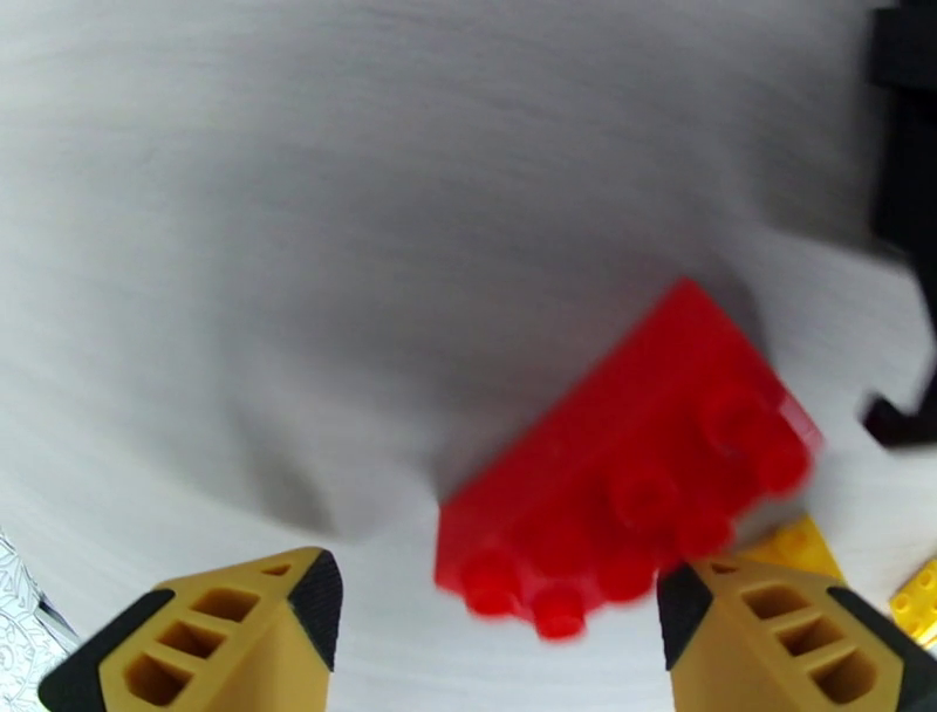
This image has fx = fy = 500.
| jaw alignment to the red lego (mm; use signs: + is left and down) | (-16, -44) |
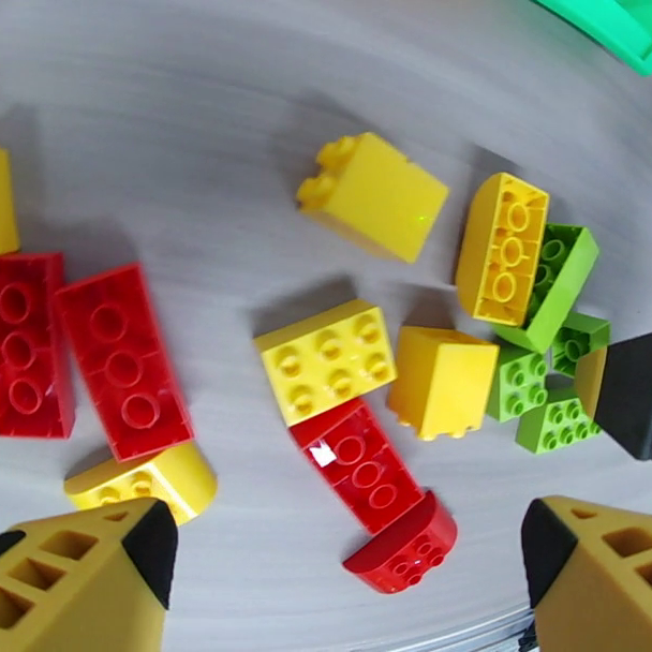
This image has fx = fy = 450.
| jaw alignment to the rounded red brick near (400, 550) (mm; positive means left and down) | (-31, 113) |
